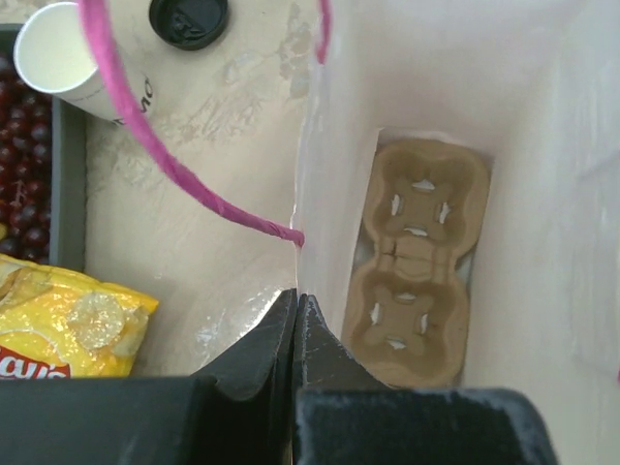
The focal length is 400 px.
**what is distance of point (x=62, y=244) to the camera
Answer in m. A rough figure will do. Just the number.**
0.39

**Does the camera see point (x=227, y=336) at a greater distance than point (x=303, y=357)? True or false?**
true

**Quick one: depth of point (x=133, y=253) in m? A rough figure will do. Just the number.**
0.44

